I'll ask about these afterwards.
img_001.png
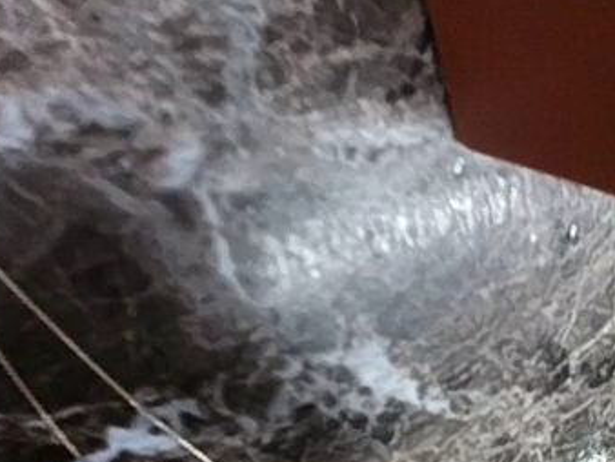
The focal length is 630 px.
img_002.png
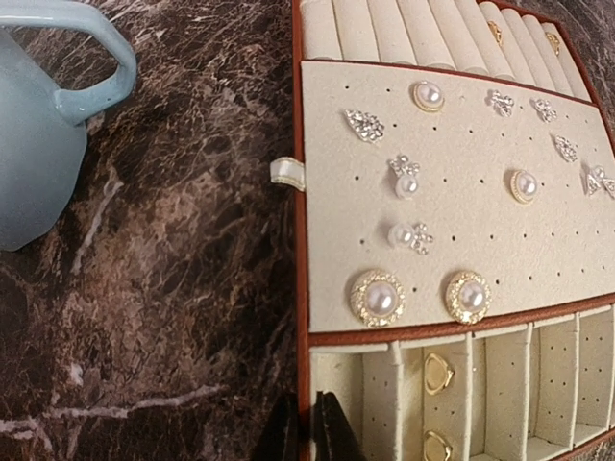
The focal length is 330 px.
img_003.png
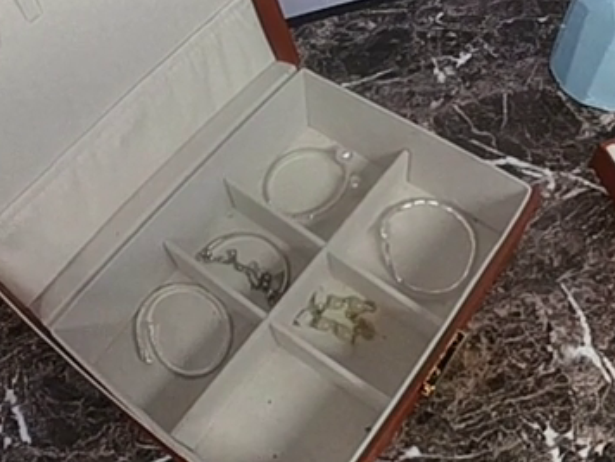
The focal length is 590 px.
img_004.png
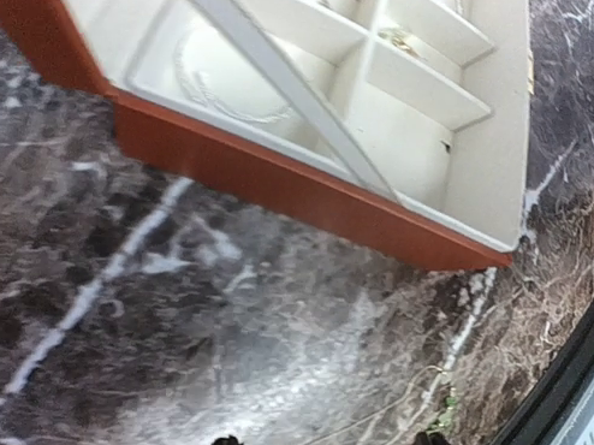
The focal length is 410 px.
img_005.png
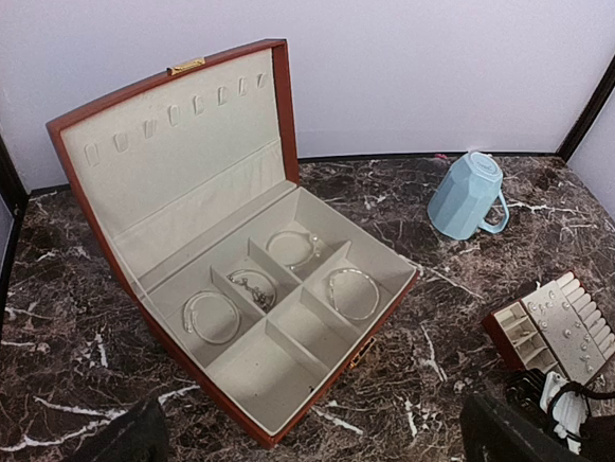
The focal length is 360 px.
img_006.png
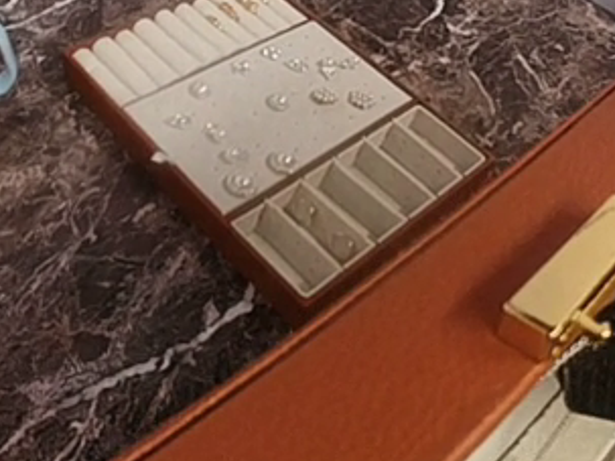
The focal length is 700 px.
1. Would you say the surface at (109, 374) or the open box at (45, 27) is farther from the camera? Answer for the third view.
The surface at (109, 374) is the more distant one.
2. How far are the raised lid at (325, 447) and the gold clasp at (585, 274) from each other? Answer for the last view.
My estimate is 4.2 cm.
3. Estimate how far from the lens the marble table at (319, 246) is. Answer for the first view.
Somewhere near 9.8 cm.
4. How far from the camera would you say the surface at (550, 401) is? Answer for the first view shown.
That's 12.6 cm.
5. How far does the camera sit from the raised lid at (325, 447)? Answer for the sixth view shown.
Estimated at 8.0 cm.
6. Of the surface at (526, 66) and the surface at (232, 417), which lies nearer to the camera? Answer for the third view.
That would be the surface at (232, 417).
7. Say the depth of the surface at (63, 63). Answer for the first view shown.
About 7.9 cm from the camera.
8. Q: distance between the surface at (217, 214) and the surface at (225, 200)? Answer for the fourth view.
Looks like 0.8 cm.
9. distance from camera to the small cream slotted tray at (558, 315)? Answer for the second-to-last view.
Roughly 40.3 cm.
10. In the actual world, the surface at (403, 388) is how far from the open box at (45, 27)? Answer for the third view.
I'd say 23.9 cm.
